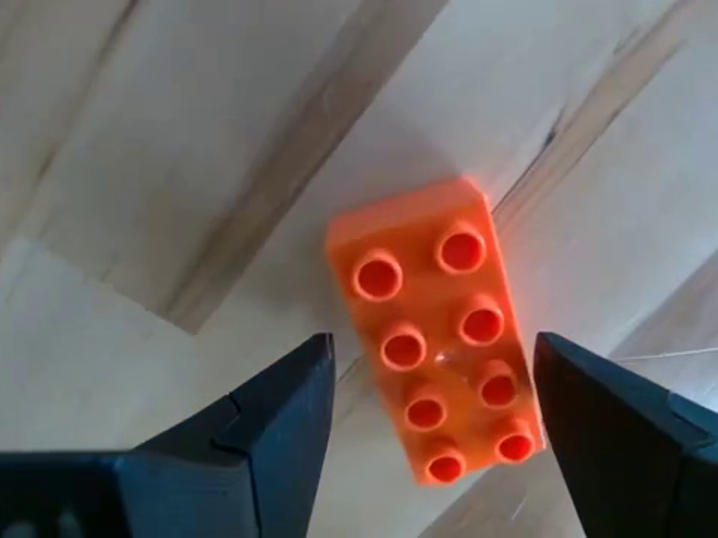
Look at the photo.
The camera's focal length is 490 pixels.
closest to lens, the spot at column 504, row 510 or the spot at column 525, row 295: the spot at column 525, row 295
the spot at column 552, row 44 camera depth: 4 inches
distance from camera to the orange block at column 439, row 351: 4 inches
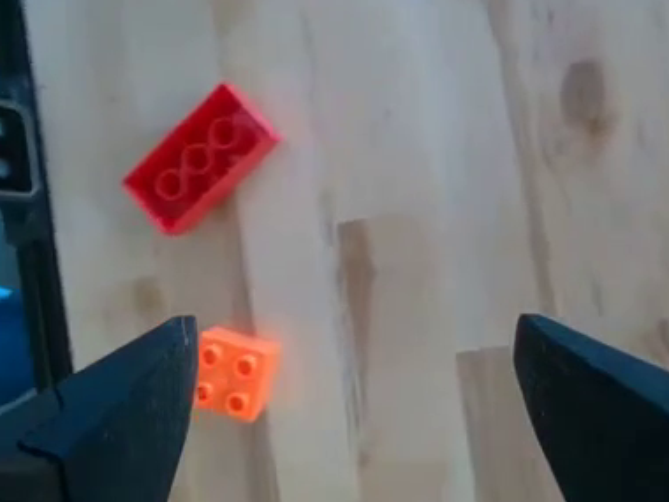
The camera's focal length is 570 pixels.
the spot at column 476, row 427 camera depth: 10 inches
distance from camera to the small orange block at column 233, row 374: 10 inches
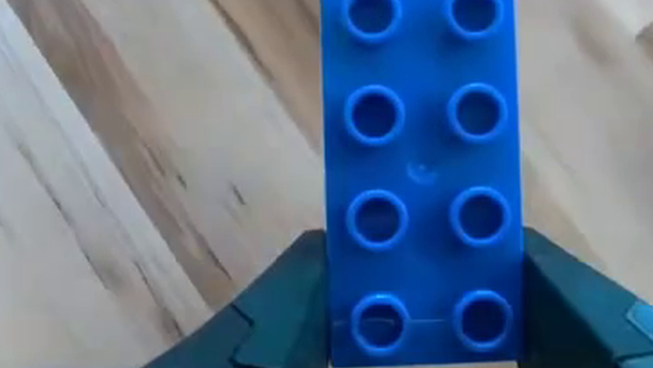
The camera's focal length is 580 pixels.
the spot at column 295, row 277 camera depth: 3 inches
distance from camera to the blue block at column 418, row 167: 4 inches
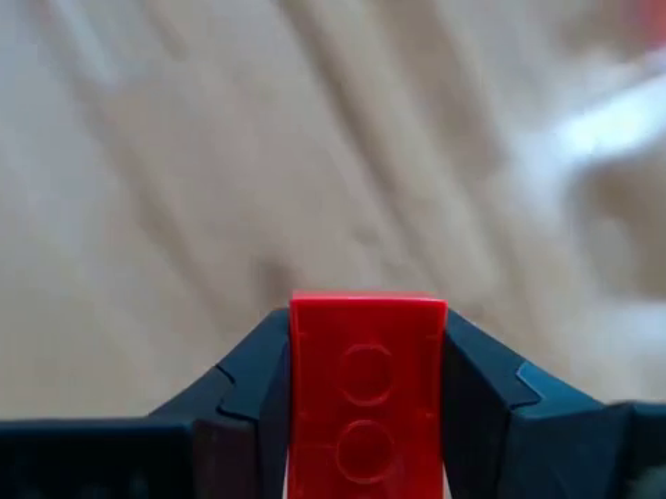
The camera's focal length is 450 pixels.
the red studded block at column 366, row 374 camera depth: 3 inches
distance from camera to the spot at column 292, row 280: 8 inches
